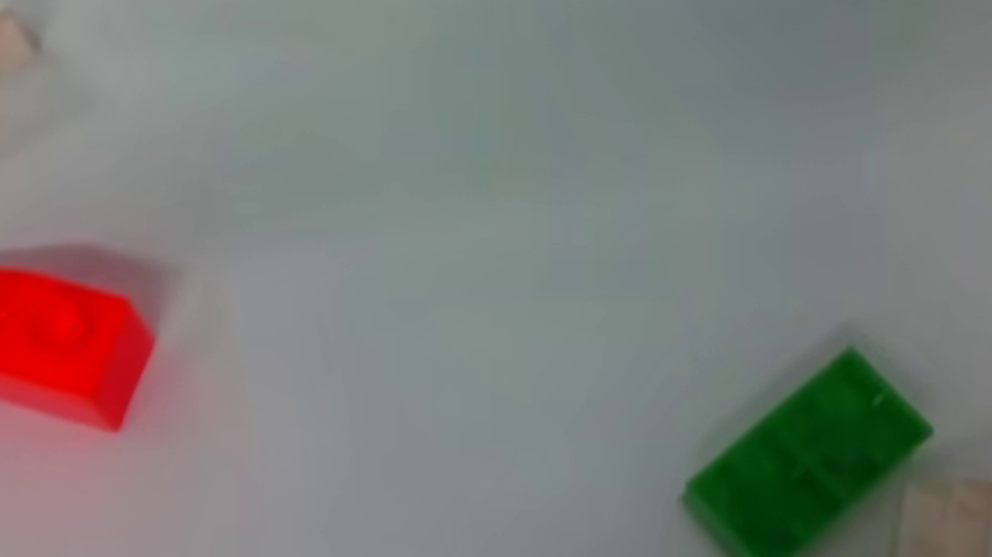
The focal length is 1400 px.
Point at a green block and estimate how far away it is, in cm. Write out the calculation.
Location: (808, 458)
Edge pixels: (718, 542), (893, 387)
Size in the image = √((893 - 718)² + (542 - 387)²) = 234 px
Physical size ≈ 3.3 cm
Depth = focal length · physical size / size in the image = 1400 · 3.3 / 234 = 19.7 cm
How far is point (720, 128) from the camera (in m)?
0.227
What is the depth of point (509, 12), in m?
0.239
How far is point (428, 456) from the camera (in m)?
0.206
